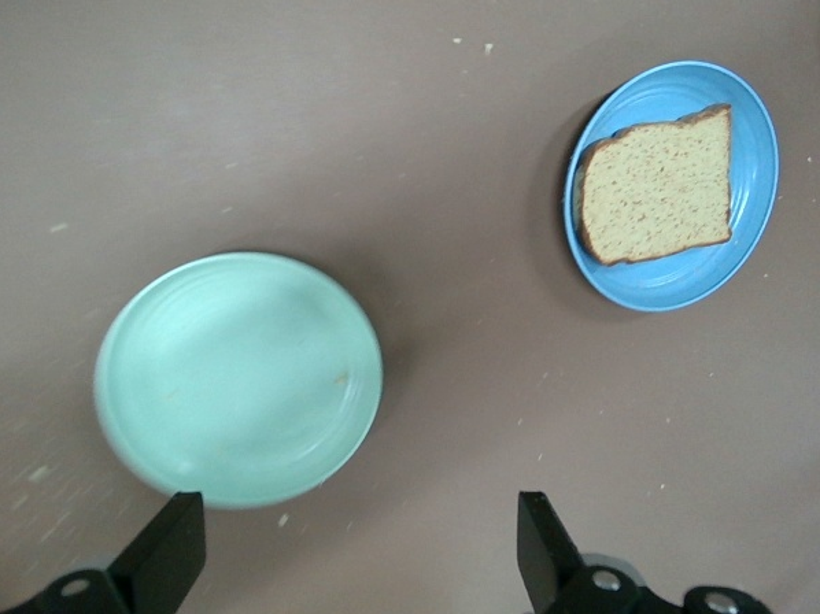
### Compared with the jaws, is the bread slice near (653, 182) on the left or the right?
right

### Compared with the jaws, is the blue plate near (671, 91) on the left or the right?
right

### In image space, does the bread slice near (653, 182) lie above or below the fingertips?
above

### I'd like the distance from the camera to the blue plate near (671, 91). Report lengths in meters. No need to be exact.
0.42

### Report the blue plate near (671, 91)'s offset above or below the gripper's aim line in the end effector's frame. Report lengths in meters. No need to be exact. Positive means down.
-0.21

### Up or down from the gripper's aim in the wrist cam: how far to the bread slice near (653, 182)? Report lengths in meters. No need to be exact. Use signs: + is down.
-0.13

